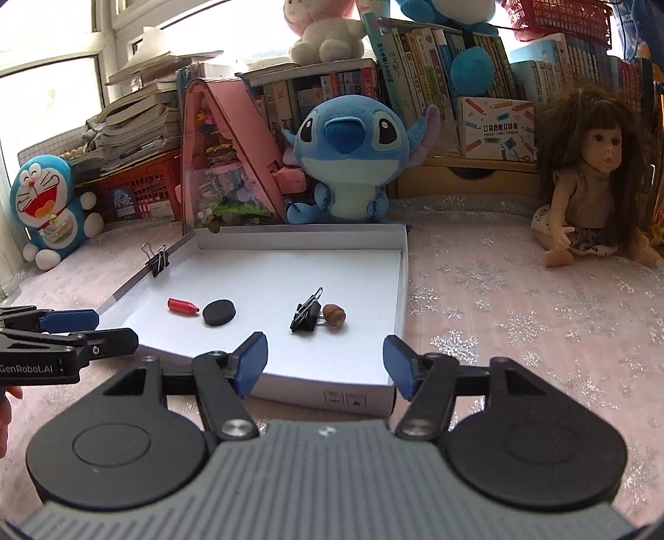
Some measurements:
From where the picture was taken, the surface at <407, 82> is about 42.8 cm away.
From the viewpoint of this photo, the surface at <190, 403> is 19.0 cm away.
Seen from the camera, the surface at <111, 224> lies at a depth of 57.8 cm.
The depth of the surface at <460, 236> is 37.3 cm.
